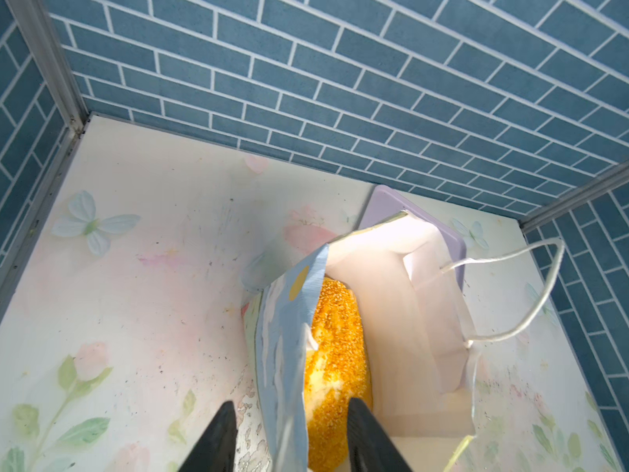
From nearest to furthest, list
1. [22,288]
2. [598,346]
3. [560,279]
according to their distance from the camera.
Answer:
[22,288]
[598,346]
[560,279]

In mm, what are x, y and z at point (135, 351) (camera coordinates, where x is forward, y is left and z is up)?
(345, 255, -153)

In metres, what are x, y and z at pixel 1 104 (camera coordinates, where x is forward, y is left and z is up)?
(0.343, 0.433, 0.171)

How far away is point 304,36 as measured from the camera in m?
0.43

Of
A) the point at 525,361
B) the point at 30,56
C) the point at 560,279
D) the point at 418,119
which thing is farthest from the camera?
the point at 560,279

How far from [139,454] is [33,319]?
224 mm

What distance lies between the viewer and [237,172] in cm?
55.9

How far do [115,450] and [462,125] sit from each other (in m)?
0.78

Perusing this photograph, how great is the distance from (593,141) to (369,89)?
535mm

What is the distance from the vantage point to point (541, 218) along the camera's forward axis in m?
0.87

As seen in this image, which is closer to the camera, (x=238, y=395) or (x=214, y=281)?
(x=238, y=395)

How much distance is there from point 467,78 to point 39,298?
75.3 centimetres

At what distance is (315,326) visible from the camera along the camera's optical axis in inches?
8.88

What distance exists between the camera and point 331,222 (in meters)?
0.58

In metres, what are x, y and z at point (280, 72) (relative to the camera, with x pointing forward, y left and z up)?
(0.474, 0.063, 0.259)

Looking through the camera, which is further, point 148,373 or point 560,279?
point 560,279

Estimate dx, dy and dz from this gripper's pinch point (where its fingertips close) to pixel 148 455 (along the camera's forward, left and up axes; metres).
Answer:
(0.210, 0.202, -0.202)

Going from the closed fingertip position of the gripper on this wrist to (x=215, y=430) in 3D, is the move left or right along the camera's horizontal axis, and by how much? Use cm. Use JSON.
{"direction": "left", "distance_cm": 2.0}

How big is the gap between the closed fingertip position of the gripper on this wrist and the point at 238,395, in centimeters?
33.8

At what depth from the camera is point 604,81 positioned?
54.6 cm

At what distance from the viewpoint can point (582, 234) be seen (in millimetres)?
791

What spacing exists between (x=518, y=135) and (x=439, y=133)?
0.17 meters

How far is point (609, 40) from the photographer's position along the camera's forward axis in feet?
1.60

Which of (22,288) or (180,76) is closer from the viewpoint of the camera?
(22,288)

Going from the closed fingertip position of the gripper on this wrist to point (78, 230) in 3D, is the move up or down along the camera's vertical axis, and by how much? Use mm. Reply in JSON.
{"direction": "up", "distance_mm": 67}

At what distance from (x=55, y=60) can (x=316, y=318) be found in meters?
0.55

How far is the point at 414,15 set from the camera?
1.407 feet
